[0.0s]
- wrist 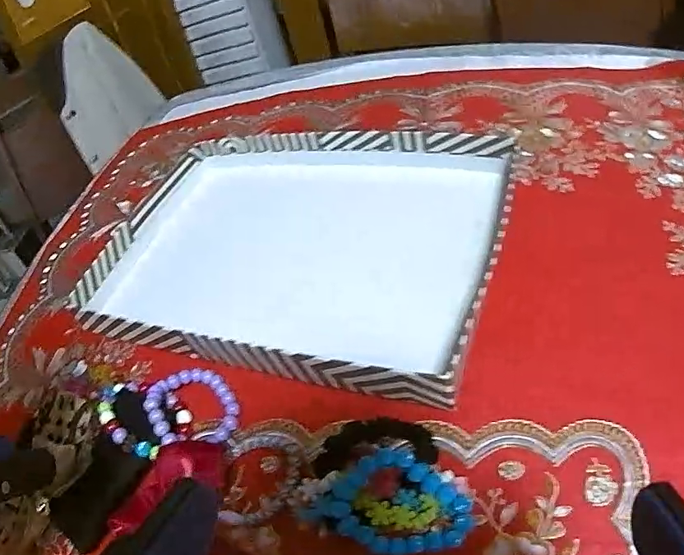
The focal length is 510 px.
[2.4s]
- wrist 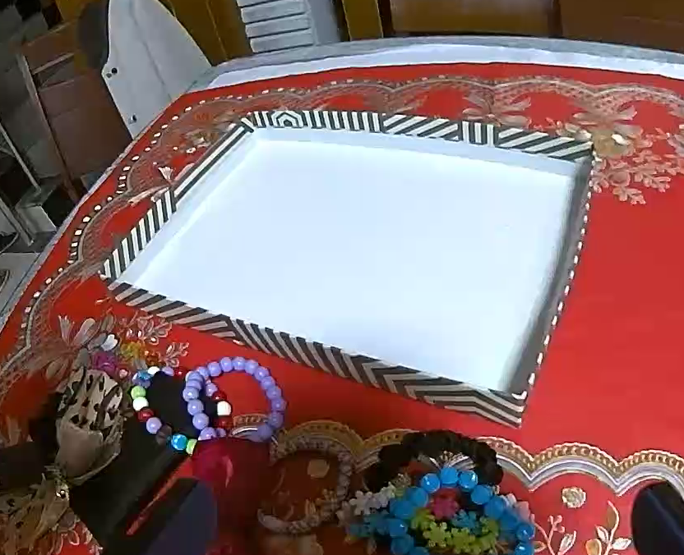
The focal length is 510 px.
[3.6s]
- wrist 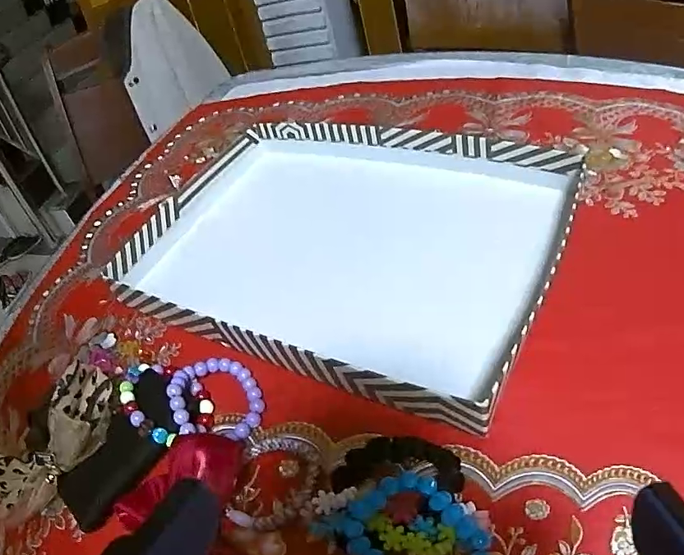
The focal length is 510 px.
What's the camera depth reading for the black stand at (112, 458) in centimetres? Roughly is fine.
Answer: 27 centimetres or so.
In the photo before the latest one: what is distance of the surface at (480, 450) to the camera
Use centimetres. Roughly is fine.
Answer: Estimated at 23 centimetres.
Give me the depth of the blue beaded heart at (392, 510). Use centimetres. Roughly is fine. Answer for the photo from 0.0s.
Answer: Its depth is about 22 centimetres.
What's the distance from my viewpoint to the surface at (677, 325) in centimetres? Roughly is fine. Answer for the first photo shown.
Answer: It's roughly 26 centimetres from the lens.
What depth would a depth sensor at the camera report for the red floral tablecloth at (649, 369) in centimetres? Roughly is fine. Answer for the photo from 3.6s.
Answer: 25 centimetres or so.
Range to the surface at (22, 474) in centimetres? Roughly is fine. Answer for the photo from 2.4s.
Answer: About 18 centimetres.
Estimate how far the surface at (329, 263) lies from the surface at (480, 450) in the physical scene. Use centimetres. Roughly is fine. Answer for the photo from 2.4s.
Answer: The distance is about 18 centimetres.
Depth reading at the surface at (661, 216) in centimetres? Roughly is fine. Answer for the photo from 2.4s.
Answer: The camera is 32 centimetres from the surface at (661, 216).
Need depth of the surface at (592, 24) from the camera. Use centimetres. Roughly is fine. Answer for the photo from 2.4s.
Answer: The surface at (592, 24) sits about 79 centimetres away.
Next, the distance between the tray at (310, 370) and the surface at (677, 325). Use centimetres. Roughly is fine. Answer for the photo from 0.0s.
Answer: It's about 23 centimetres.
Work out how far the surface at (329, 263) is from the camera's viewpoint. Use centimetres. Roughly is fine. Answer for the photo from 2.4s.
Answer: The camera is 36 centimetres from the surface at (329, 263).
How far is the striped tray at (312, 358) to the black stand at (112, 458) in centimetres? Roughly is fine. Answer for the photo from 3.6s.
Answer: Looks like 14 centimetres.
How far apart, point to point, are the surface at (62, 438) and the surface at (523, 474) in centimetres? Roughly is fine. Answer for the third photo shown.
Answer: Best guess: 28 centimetres.
